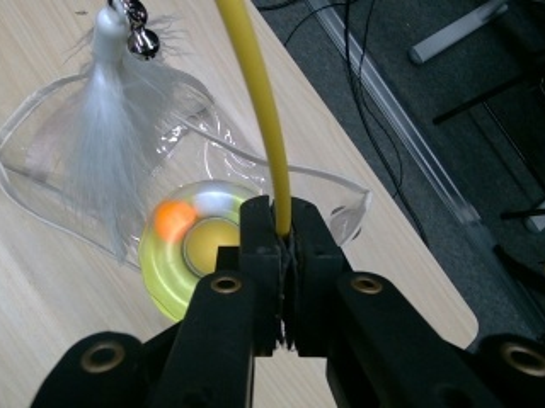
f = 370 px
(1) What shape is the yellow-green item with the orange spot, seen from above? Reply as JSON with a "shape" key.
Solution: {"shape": "round"}
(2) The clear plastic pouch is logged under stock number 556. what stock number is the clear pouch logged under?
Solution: The clear pouch is logged under stock number 556.
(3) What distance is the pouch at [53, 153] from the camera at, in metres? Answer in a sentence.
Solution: The estimated depth of the pouch at [53, 153] from the camera is 0.363 meters.
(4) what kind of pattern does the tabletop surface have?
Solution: light wood grain
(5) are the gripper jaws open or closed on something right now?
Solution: The jaws are closed on a yellow cord-like piece.
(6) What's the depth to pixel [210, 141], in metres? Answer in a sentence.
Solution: The distance from the camera to pixel [210, 141] is 0.495 meters.
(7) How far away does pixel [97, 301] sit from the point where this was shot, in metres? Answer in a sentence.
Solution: The z-distance from the camera to pixel [97, 301] is 0.425 meters.
